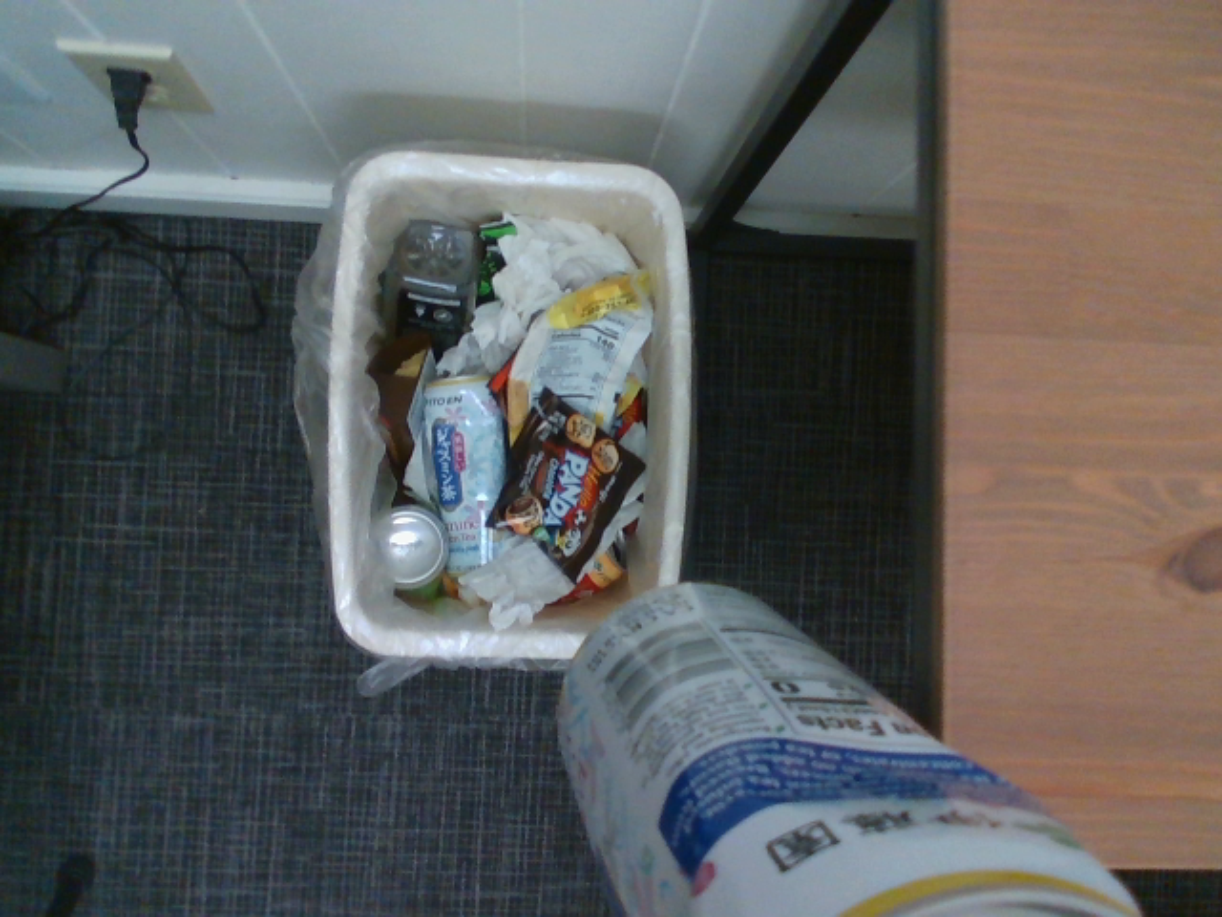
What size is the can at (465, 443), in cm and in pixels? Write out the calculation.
Actual size ≈ 13.3 cm
Edges: (459, 376), (478, 566)
Size in the image = √((478 - 459)² + (566 - 376)²) = 191 px
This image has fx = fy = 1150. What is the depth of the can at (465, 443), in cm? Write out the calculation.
Depth = focal length × actual size / size in the image = 1150 × 13.3 / 191 = 80.1 cm
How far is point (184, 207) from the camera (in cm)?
112.6
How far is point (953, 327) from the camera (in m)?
0.386
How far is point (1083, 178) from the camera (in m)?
0.391
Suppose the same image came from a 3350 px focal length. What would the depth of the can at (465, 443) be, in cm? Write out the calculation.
Depth = focal length × actual size / size in the image = 3350 × 13.3 / 191 = 233.3 cm
